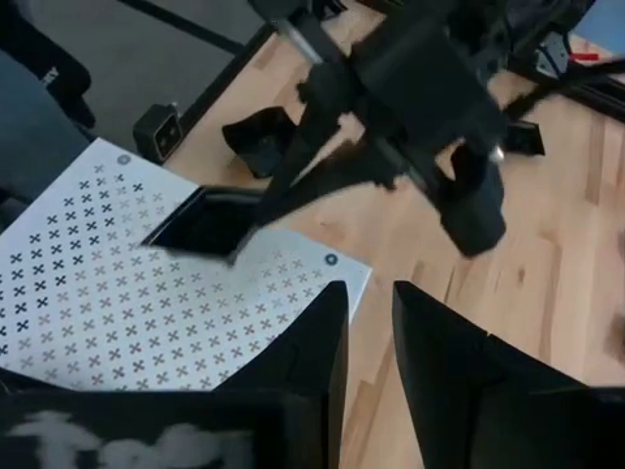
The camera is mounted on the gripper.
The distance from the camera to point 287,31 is 19.5cm.
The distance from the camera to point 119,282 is 28.1cm.
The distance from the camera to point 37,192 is 78.6cm.
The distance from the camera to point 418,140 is 16.2cm.
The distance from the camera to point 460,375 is 6.3cm.
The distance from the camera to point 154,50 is 171.7cm.
